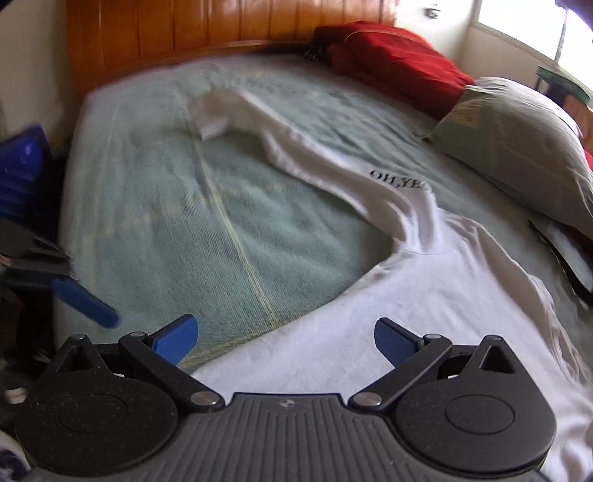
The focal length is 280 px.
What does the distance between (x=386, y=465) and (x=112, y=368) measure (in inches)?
3.53

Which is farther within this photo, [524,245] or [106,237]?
[524,245]

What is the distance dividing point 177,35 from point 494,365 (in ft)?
3.62

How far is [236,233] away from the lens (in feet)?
0.86

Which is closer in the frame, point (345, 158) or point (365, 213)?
point (365, 213)

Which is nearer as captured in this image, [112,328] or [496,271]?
[112,328]

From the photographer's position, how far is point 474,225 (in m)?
0.31

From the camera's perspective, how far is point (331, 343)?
0.20 m

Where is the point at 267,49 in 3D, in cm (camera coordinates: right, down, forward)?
(-8.2, -81.7, 87.3)

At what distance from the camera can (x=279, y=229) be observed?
0.27 m

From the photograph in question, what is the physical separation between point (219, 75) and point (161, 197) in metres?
0.57

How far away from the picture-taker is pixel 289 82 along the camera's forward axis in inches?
24.72

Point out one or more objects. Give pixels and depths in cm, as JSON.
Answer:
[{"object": "wooden headboard", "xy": [222, 33], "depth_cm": 74.7}, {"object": "sweatshirt", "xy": [426, 296], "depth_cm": 23.4}]

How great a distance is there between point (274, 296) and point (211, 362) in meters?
0.07

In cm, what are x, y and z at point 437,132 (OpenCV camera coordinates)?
(31.1, -25.5, 47.2)

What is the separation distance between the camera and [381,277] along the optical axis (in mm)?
240

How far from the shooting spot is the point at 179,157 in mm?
341

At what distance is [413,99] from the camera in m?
0.61
